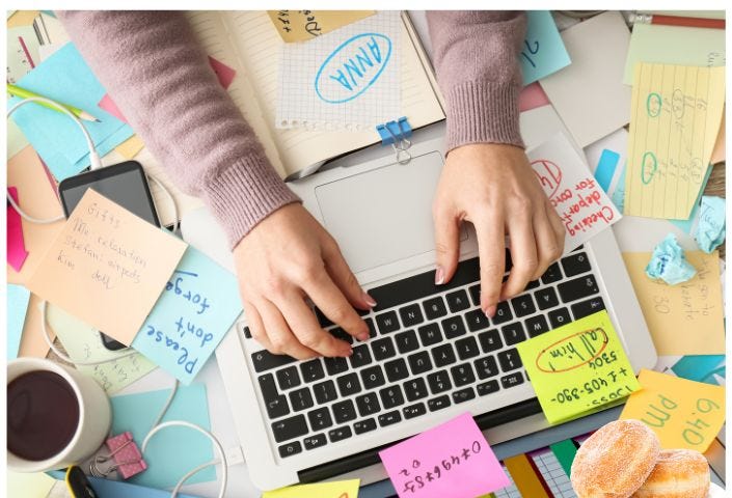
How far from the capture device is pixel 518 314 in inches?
24.4

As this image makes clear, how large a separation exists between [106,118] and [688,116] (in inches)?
25.1

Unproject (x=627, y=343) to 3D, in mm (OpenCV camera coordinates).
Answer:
(264, 96, 623)

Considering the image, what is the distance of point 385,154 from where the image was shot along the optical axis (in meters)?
0.66

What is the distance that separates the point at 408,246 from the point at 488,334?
0.12 metres

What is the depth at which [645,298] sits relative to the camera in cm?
65

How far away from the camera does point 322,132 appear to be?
66 centimetres

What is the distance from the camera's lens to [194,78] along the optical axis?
0.62 meters

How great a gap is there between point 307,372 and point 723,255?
0.45 m

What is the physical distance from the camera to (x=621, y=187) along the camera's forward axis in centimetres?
67

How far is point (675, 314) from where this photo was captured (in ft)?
2.12

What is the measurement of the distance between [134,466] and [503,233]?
446mm

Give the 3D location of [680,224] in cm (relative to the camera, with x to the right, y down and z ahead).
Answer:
(34, -3, 66)

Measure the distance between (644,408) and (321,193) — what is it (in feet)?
1.28

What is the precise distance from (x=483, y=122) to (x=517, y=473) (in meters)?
0.34

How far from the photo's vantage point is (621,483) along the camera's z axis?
430 millimetres

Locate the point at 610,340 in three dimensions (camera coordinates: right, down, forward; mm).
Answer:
(244, 92, 618)

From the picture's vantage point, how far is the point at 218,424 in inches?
25.4
